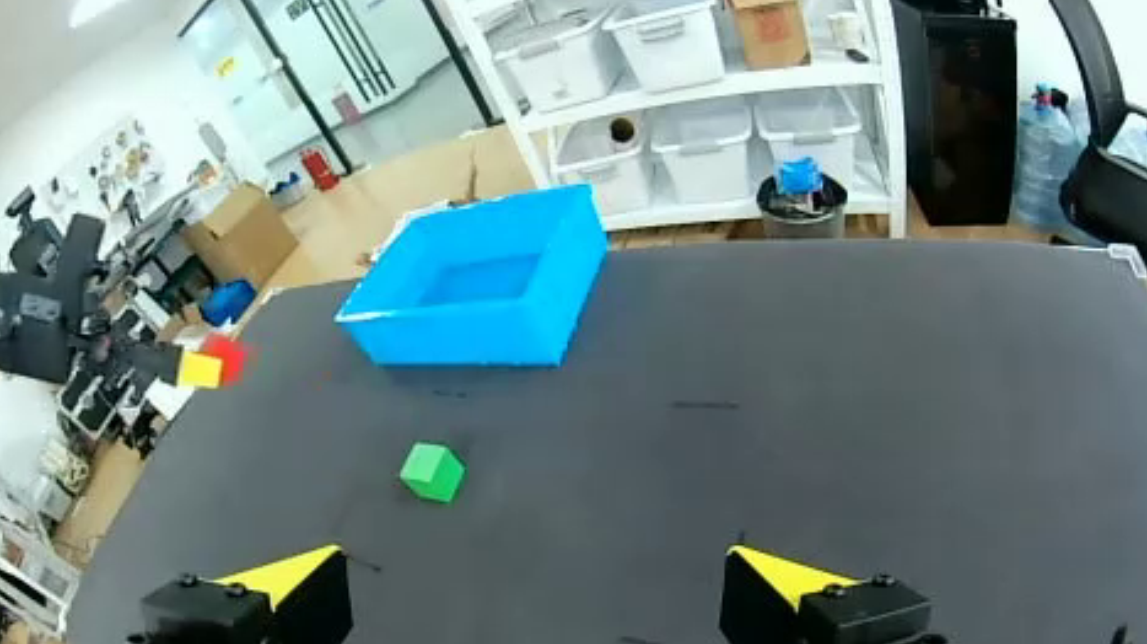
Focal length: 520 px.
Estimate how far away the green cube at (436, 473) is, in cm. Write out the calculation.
Real size ≈ 4.5 cm
Opposite edges: (405, 458), (460, 485)
Size in pixels = √((460 - 405)² + (485 - 458)²) = 61 px
Depth = focal length × real size / size in pixels = 520 × 4.5 / 61 = 38.4 cm
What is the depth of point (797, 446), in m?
0.290
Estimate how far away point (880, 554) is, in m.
0.225
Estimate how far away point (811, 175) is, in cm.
120.5
